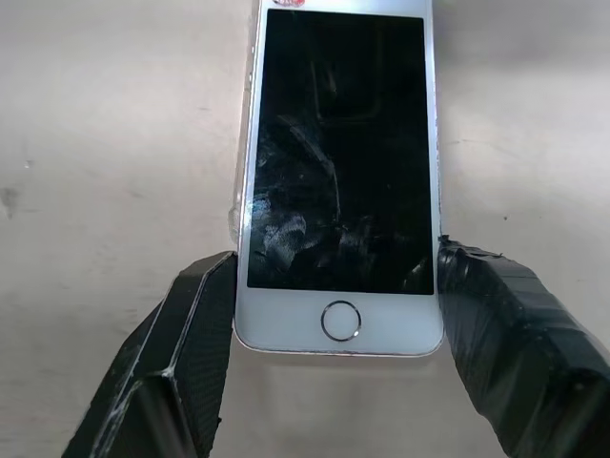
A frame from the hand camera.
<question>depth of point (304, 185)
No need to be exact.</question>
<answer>Roughly 102 mm from the viewpoint.</answer>
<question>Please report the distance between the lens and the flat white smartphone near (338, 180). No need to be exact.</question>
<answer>About 103 mm from the camera.</answer>
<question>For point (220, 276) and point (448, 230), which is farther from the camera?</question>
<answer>Point (448, 230) is the more distant one.</answer>
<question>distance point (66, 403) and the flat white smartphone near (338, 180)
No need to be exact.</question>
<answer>Around 94 mm, point to point.</answer>
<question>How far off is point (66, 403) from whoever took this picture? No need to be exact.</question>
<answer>99 mm or so.</answer>
